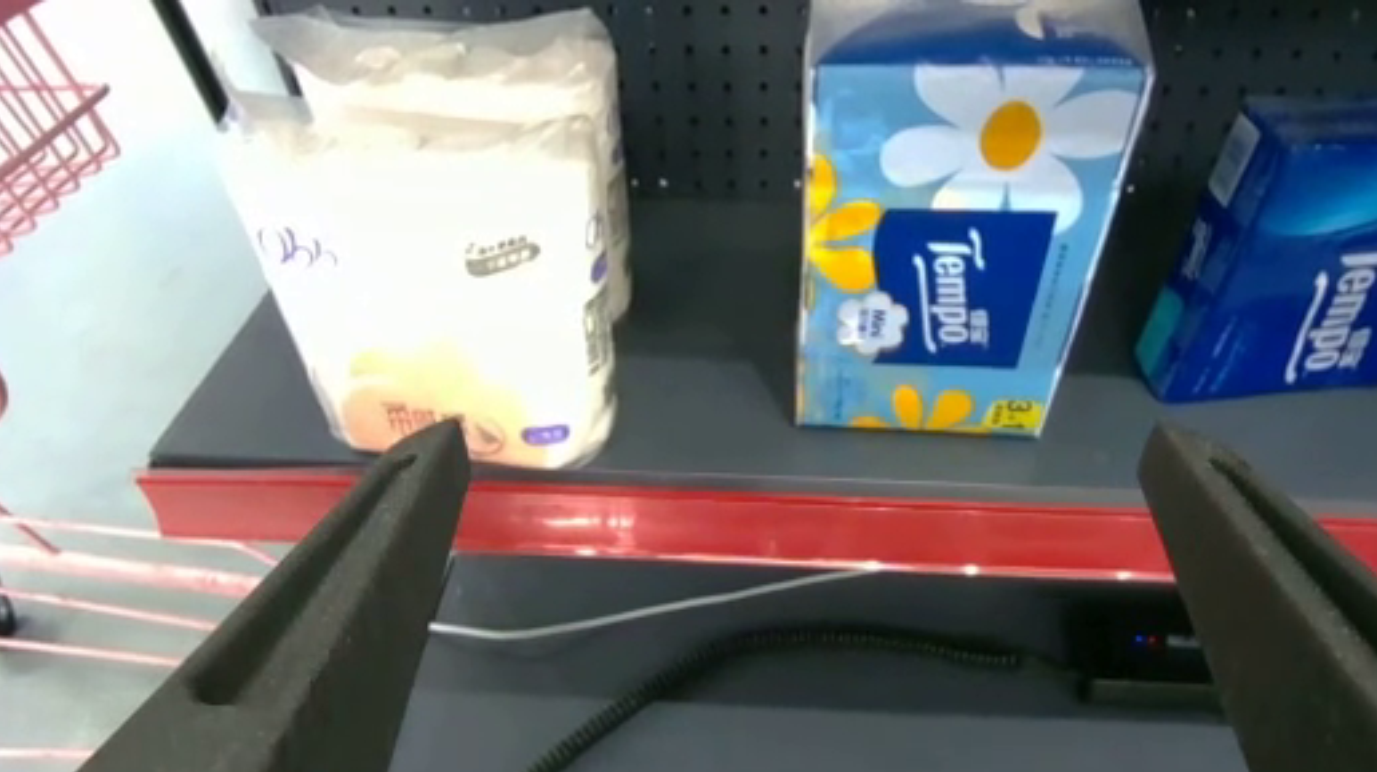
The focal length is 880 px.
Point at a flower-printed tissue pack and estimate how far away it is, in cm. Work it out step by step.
Location: (977, 94)
Edge pixels: (805, 210), (1110, 218)
Size in pixels = √((1110 − 805)² + (218 − 210)²) = 305 px
Real size ≈ 13.2 cm
Depth = focal length × real size ÷ size in pixels = 880 × 13.2 ÷ 305 = 38.1 cm
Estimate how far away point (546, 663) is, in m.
0.849
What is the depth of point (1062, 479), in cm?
45.7
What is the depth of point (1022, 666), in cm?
82.9
